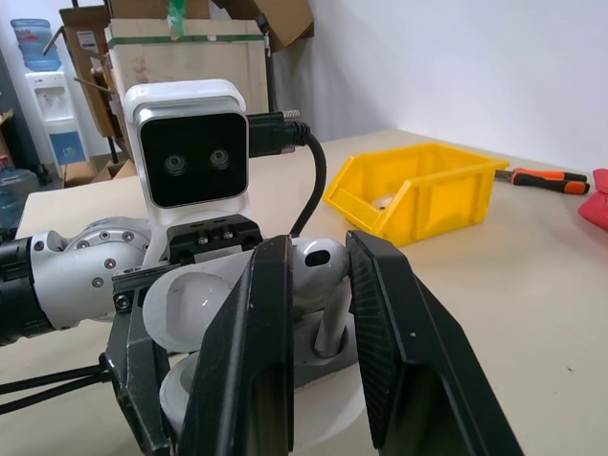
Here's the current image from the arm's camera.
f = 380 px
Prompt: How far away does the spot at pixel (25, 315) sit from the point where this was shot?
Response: That's 197 mm.

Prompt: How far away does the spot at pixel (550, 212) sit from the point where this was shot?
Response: That's 449 mm.

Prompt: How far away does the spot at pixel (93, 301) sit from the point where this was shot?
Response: That's 207 mm.

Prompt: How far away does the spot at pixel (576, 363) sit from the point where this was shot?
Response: That's 240 mm.

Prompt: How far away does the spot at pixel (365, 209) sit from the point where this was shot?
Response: That's 400 mm.

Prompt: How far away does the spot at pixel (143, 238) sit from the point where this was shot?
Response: That's 217 mm.

